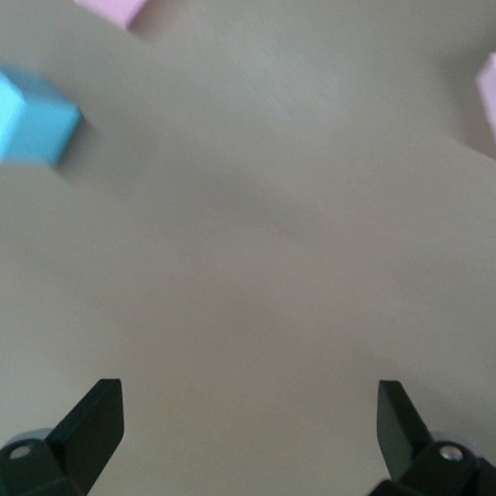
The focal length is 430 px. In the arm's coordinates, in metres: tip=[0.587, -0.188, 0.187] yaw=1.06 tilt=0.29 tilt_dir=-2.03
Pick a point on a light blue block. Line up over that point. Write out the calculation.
Light blue block: at (8, 109)
Where the gripper would land: (333, 294)
Error right in the picture ≈ -0.251 m
Error up in the picture ≈ 0.153 m
Picture right, in the arm's axes = (cos(yaw), sin(yaw)) = (cos(1.06), sin(1.06)) = (0.489, 0.872)
Picture up, in the arm's axes = (-sin(yaw), cos(yaw)) = (-0.872, 0.489)
Move = error right * picture right + error up * picture up = -0.251 * (0.489, 0.872) + 0.153 * (-0.872, 0.489) = (-0.256, -0.144) m
Goal = tip + move = (0.587, -0.188) + (-0.256, -0.144) = (0.331, -0.332) m
Distance to move = sqrt((-0.256)^2 + (-0.144)^2) = 0.294 m
Lined up to begin with (within 0.02 m)? 0.294 >= 0.02, so no
